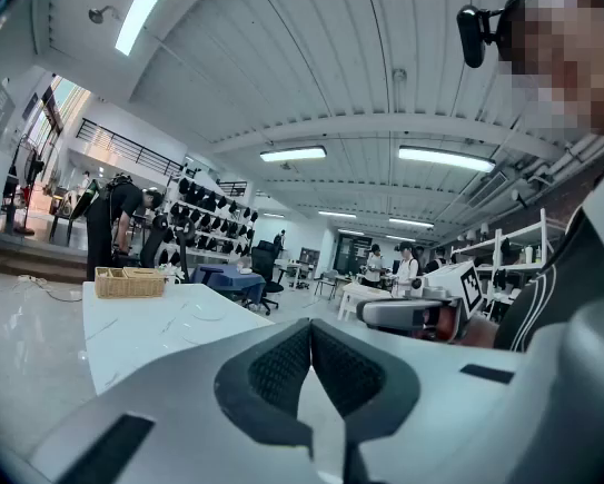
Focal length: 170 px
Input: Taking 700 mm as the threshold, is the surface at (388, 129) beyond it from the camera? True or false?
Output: true
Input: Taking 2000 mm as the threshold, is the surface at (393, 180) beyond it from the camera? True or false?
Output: true
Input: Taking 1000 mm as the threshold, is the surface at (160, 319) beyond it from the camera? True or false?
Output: false
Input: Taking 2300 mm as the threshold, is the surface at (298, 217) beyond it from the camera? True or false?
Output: true
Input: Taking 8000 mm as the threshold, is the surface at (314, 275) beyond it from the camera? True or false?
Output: false
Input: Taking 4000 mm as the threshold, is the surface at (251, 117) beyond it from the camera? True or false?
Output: false
